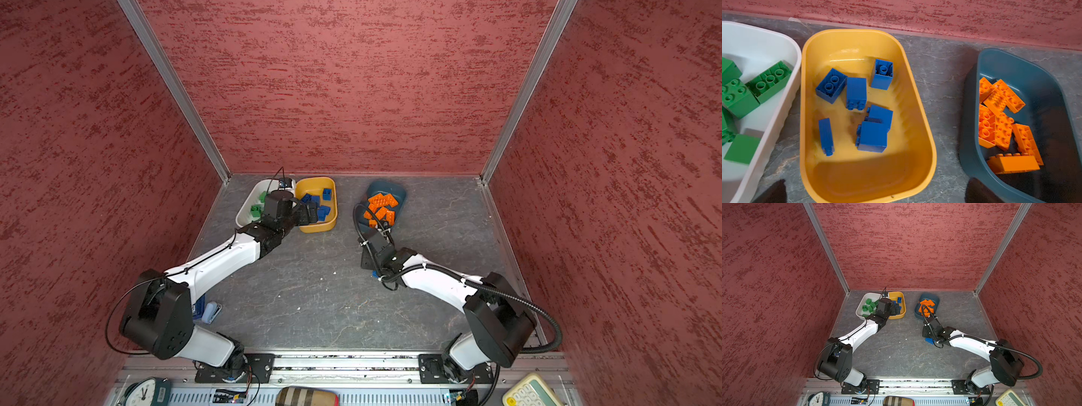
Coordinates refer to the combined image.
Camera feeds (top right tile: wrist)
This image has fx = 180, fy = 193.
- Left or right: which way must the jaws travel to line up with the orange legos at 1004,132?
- Pretty sure it's right.
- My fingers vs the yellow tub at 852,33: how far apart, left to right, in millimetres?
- Close to 38 millimetres left.
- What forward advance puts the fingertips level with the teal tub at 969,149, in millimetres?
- The teal tub at 969,149: 134 millimetres.
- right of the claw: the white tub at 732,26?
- no
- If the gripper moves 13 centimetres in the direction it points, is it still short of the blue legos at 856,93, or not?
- yes
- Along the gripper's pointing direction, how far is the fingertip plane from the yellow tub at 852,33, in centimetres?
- Roughly 25.9 centimetres ahead of the tips.
